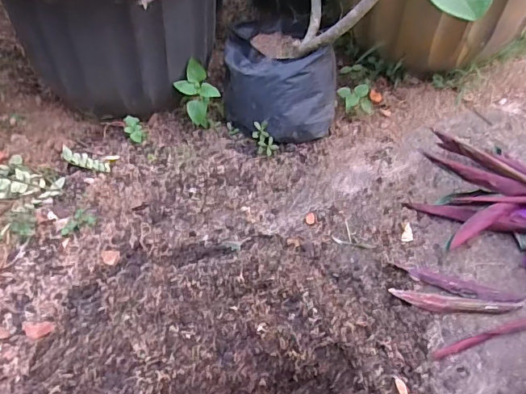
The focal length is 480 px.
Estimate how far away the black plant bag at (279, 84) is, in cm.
97.7
